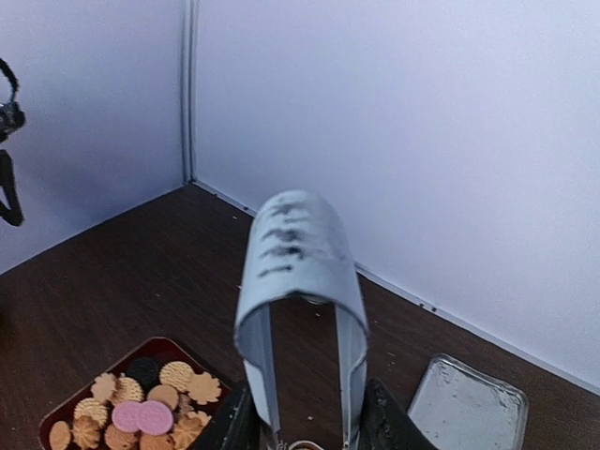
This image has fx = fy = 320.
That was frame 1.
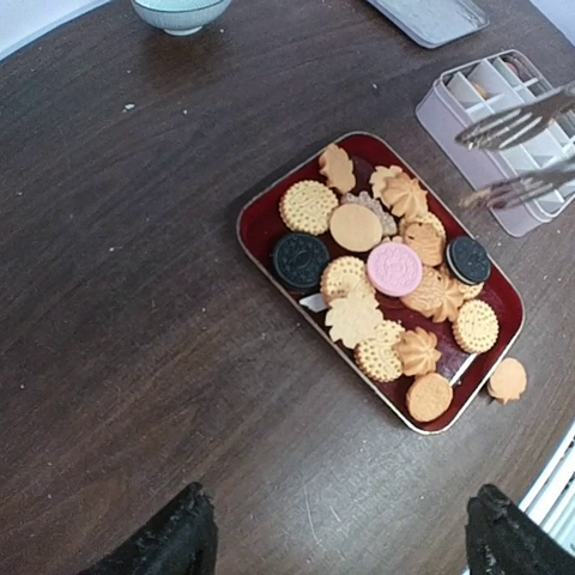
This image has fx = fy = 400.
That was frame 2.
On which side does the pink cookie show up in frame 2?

right

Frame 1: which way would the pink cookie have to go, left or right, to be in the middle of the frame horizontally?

right

